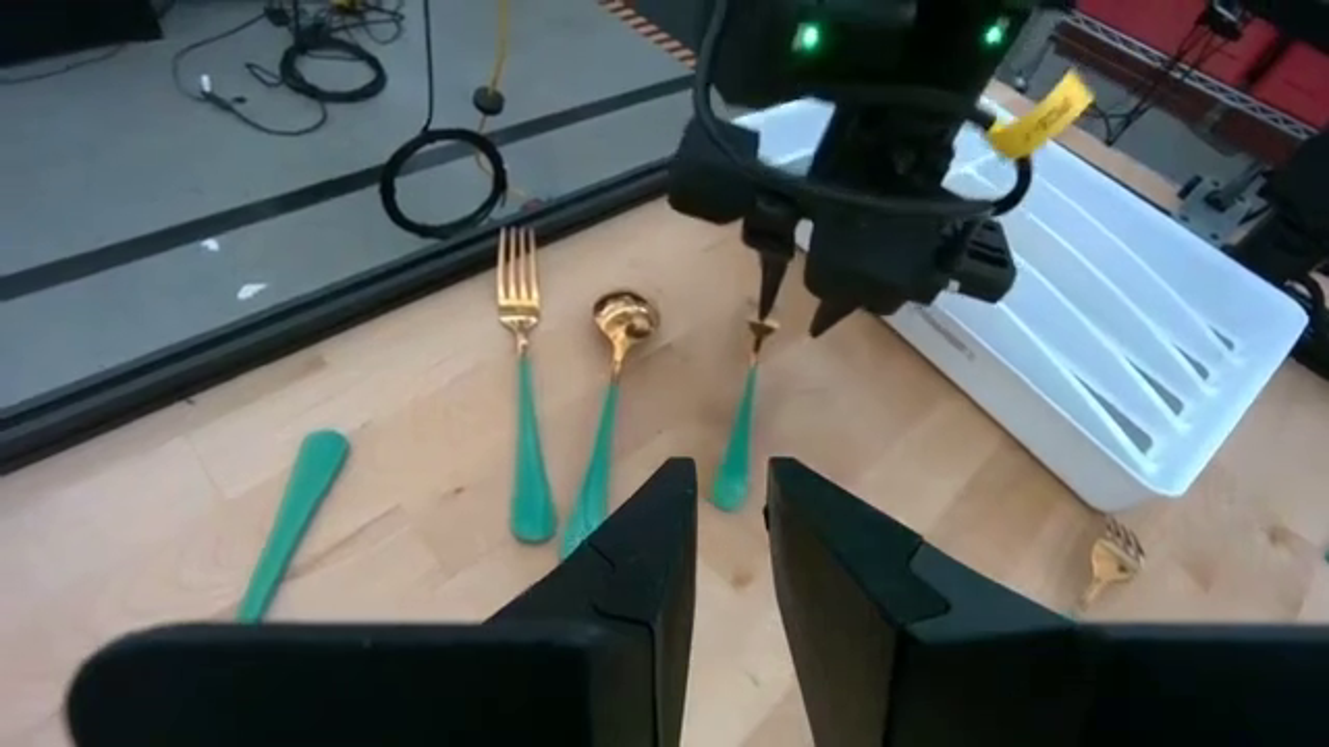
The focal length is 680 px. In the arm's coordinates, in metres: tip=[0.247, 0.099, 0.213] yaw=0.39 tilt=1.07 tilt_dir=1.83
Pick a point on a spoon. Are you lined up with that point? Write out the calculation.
Spoon: pixel (607, 395)
Going straight down, the gripper lands: below the picture
Offset right in the picture ≈ 0.002 m
Offset up in the picture ≈ 0.192 m
Picture right, in the arm's axes = (cos(yaw), sin(yaw)) = (cos(0.39), sin(0.39)) = (0.925, 0.380)
Picture up, in the arm's axes = (-sin(yaw), cos(yaw)) = (-0.380, 0.925)
Move = offset right × picture right + offset up × picture up = 0.002 × (0.925, 0.380) + 0.192 × (-0.380, 0.925) = (-0.071, 0.178) m
New position = tip + move = (0.247, 0.099) + (-0.071, 0.178) = (0.176, 0.277) m
Length of the move = √((-0.071)² + 0.178²) = 0.192 m
Lined up (within 0.02 m)? 0.192 ≥ 0.02, so no
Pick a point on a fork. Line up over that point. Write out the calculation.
Fork: pixel (742, 418)
Going straight down, the gripper lands: below the picture
Offset right in the picture ≈ 0.084 m
Offset up in the picture ≈ 0.188 m
Picture right, in the arm's axes = (cos(yaw), sin(yaw)) = (cos(0.39), sin(0.39)) = (0.925, 0.380)
Picture up, in the arm's axes = (-sin(yaw), cos(yaw)) = (-0.380, 0.925)
Move = offset right × picture right + offset up × picture up = 0.084 × (0.925, 0.380) + 0.188 × (-0.380, 0.925) = (0.006, 0.206) m
New position = tip + move = (0.247, 0.099) + (0.006, 0.206) = (0.253, 0.305) m
Length of the move = √(0.006² + 0.206²) = 0.206 m
Lined up to begin with (within 0.02 m)? 0.206 ≥ 0.02, so no
